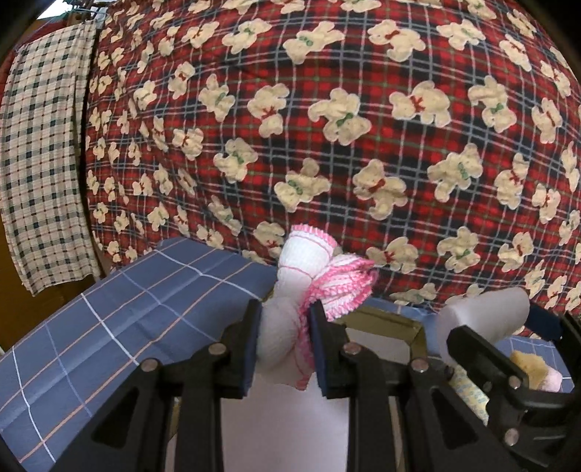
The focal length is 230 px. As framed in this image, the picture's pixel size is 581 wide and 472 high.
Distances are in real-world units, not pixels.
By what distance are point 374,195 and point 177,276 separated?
1.069ft

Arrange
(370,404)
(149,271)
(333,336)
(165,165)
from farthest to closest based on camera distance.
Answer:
1. (165,165)
2. (149,271)
3. (333,336)
4. (370,404)

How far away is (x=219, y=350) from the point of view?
74 millimetres

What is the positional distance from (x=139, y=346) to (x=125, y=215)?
491mm

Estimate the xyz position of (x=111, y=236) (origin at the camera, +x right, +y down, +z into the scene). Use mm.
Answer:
(-589, -7, 573)

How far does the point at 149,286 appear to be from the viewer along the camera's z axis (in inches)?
12.09

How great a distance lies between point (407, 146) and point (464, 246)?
0.158m

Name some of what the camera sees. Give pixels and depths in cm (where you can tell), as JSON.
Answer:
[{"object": "red teddy-print blanket", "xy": [328, 125], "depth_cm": 24.9}, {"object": "white roll", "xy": [487, 314]}]

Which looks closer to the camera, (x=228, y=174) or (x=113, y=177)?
(x=228, y=174)

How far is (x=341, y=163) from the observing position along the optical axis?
0.265 metres

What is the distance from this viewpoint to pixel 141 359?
0.190 m

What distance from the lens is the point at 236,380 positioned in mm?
63

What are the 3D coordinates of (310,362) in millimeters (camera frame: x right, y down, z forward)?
(11, 64, 102)

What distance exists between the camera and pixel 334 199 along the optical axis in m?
0.291

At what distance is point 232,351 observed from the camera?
0.076 meters

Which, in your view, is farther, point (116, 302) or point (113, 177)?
point (113, 177)

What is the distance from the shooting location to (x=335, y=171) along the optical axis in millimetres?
273

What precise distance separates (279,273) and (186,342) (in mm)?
186
